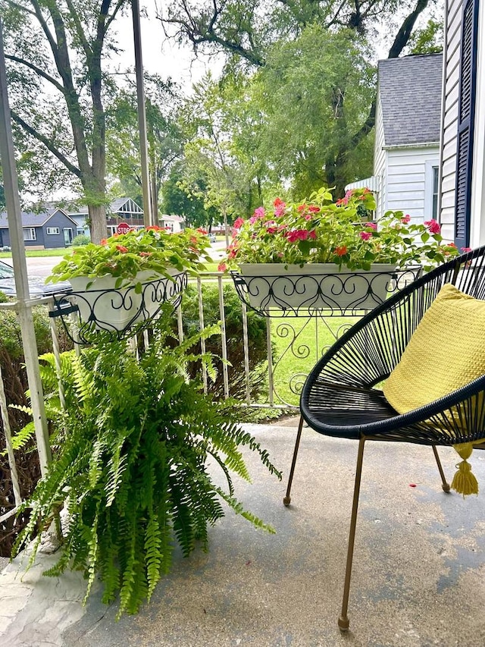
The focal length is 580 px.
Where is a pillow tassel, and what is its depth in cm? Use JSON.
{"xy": [464, 472], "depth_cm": 132.3}
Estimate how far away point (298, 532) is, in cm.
154.0
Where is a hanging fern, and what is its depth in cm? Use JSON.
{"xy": [136, 463], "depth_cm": 136.8}
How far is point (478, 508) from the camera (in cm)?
161.2
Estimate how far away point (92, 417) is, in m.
1.386
